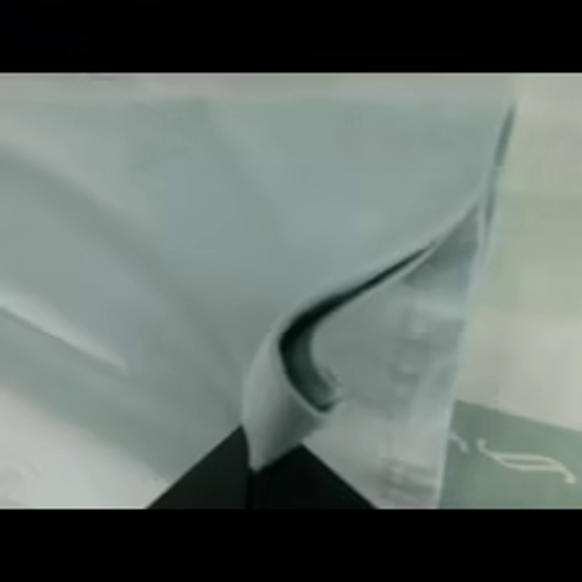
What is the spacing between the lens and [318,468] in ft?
0.509

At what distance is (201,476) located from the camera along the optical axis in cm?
14.4

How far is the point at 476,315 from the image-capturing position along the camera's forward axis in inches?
8.14

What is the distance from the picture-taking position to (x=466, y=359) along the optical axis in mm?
216

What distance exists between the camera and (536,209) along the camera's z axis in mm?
178

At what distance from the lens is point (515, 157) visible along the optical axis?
0.576 ft

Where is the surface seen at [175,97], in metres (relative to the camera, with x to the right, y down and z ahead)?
(-0.029, -0.085, 0.224)

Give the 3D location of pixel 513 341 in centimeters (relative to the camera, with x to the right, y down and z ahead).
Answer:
(8.9, 0.6, 20.3)

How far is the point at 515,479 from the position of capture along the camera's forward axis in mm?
227

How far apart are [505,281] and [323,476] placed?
9.5 cm

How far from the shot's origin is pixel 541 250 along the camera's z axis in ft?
0.601

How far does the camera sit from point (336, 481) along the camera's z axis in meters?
0.145

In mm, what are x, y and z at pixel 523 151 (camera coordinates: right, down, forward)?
(78, -50, 173)
